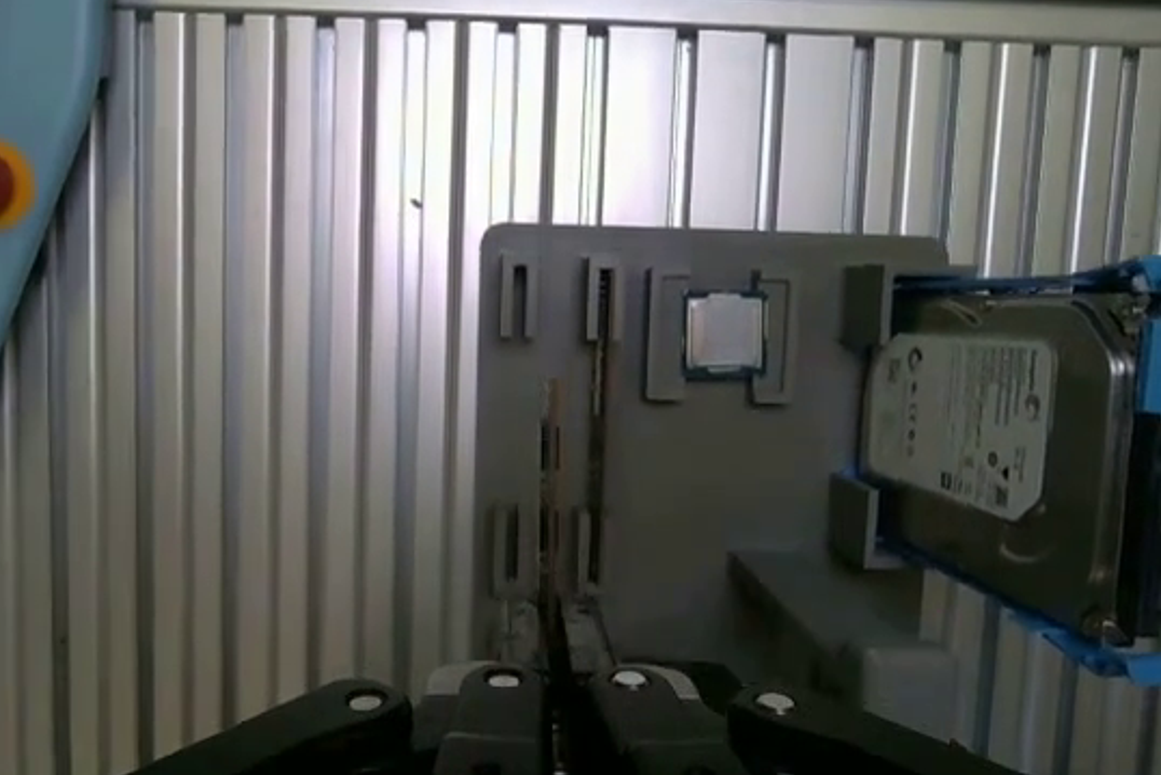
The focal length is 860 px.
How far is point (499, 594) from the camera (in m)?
0.380
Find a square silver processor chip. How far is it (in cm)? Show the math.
Position in the image: (726, 322)
Edge pixels: (685, 334), (765, 334)
Size in the image = 765 - 685 = 80 px
Physical size ≈ 3.4 cm
Depth = focal length · physical size / size in the image = 860 · 3.4 / 80 = 36.5 cm
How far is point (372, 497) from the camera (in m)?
0.386
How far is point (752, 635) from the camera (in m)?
0.387
